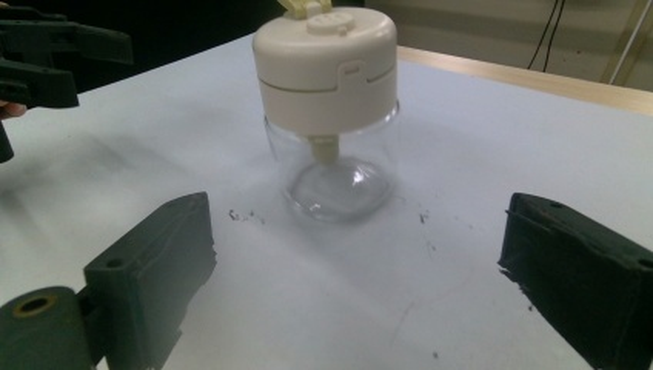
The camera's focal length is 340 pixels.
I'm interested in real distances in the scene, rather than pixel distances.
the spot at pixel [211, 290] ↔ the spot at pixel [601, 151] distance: 295 mm
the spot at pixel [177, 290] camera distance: 73 mm
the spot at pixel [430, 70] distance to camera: 395 mm
